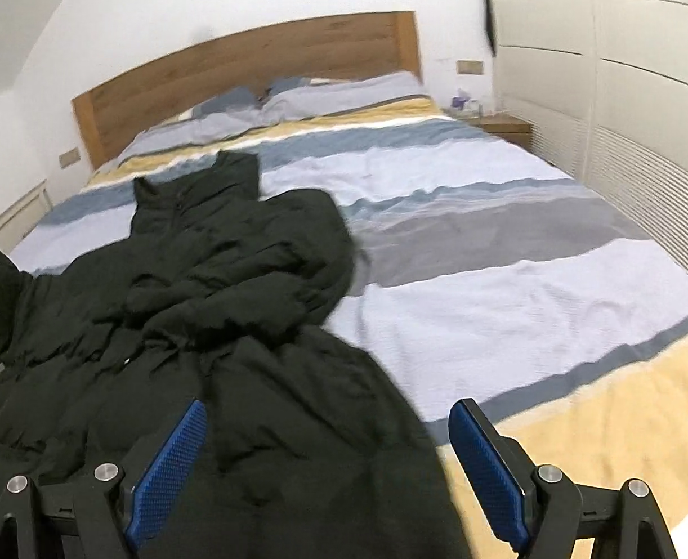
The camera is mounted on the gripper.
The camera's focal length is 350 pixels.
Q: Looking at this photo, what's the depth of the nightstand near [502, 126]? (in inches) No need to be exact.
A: 55 inches
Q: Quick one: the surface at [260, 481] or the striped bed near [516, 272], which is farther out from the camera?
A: the striped bed near [516, 272]
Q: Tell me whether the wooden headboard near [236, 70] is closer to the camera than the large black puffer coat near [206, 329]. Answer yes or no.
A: no
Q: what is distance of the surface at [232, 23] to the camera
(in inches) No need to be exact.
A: 49 inches
